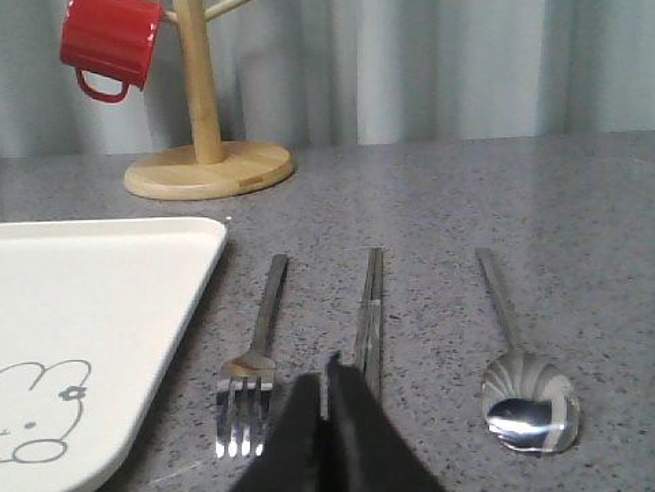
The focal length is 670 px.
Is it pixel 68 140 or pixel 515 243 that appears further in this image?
pixel 68 140

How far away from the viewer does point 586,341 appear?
0.32m

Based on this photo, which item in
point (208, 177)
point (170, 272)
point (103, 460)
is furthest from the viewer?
point (208, 177)

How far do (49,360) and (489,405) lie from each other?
0.20m

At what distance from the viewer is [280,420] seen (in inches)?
3.77

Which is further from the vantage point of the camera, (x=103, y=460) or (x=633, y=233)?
(x=633, y=233)

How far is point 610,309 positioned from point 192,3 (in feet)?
1.27

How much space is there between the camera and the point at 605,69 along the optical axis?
2.097 ft

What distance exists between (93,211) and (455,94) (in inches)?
14.17

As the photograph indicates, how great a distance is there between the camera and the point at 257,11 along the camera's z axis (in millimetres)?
624

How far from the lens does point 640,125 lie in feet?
2.15

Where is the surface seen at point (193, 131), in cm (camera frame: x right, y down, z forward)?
(-11.7, -10.0, 58.3)

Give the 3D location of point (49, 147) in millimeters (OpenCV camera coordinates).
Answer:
(-293, -104, 705)

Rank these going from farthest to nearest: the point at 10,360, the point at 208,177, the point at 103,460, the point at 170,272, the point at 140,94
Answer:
1. the point at 140,94
2. the point at 208,177
3. the point at 170,272
4. the point at 10,360
5. the point at 103,460

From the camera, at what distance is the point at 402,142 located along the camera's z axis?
0.67 m

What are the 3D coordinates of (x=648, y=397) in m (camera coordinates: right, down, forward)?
(0.130, 0.061, 0.276)

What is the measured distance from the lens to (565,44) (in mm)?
630

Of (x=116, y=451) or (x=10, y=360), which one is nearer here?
(x=116, y=451)

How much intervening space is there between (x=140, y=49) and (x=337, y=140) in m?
0.23

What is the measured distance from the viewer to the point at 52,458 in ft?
0.84

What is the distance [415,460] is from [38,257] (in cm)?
40.4

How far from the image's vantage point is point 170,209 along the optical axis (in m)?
0.52

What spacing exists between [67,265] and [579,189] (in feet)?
1.21
